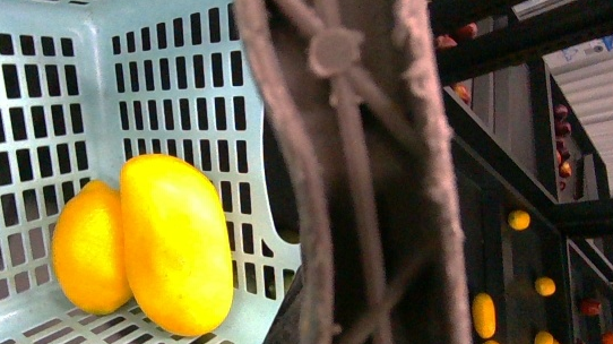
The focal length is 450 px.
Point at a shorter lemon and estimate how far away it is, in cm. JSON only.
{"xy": [92, 246], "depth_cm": 27.3}
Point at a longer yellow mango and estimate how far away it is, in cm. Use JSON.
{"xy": [175, 246], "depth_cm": 26.3}
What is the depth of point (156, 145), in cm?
31.4
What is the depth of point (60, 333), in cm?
28.0
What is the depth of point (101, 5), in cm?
29.5
